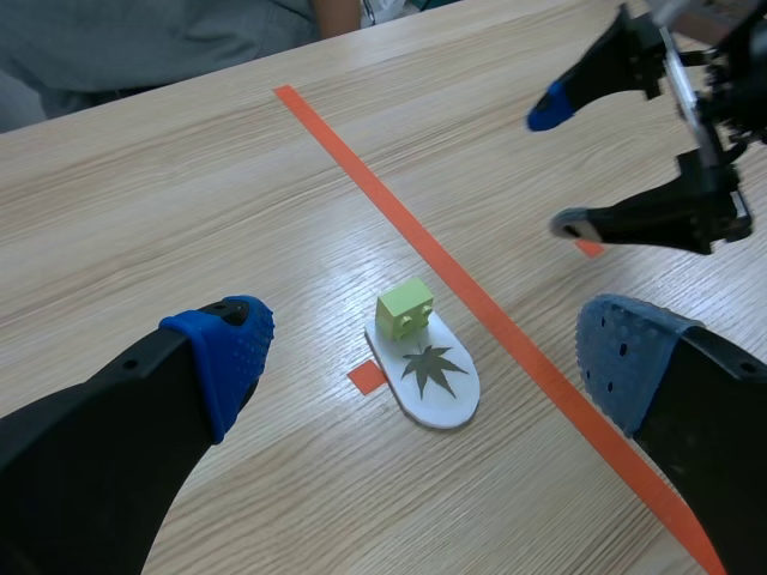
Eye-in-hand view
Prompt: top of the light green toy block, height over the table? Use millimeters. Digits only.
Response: 37

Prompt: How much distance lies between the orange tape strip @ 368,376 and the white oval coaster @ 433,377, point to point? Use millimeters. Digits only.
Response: 42

